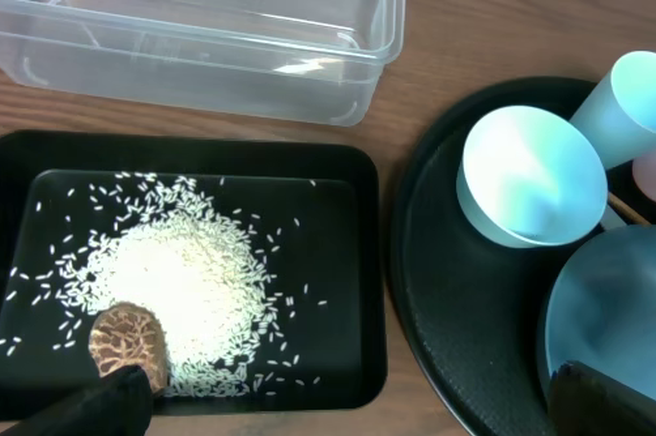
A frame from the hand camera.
In its own frame, the gripper should go toward the light-blue cup at (643, 97) by 24.5 centimetres right and 2.1 centimetres up.
The shallow black tray at (37, 163) is located 33.0 centimetres from the end effector's fingertips.
Counting only the direction the gripper points, the light-blue cup at (643, 97) is ahead of the jaw tips by 29.8 centimetres.
